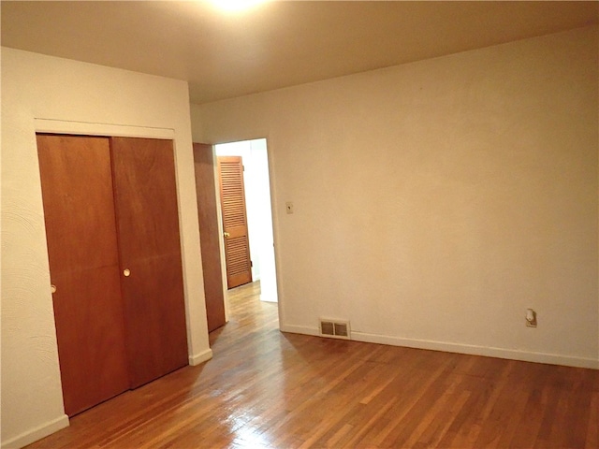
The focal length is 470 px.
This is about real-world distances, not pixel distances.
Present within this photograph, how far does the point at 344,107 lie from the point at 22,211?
2680mm

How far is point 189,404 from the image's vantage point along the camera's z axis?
3.29 meters

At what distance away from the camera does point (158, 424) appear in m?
3.04

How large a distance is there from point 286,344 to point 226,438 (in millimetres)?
1629

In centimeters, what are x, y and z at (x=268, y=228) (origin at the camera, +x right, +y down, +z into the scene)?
(-41, 6, 619)

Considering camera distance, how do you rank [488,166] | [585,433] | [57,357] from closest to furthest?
[585,433]
[57,357]
[488,166]

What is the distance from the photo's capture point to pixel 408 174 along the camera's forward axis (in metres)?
3.97

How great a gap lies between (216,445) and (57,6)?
2502 millimetres

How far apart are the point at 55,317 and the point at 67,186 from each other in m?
0.87

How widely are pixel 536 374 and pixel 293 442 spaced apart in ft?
6.12

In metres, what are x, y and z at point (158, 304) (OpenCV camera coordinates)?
(-1.14, 0.65, 3.79)

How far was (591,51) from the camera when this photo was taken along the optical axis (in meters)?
3.22

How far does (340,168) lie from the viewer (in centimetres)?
431

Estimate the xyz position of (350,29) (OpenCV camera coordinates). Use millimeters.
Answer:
(317, -1214, 2916)

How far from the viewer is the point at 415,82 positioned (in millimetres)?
3863

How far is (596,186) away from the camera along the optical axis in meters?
3.26

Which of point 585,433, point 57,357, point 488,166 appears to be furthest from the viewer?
point 488,166

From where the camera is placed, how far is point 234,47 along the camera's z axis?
10.3 ft

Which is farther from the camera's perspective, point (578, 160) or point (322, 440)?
point (578, 160)

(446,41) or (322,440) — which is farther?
(446,41)

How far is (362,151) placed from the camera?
4.18 meters

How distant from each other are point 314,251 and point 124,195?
1.85 meters

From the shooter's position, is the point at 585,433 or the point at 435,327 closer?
the point at 585,433
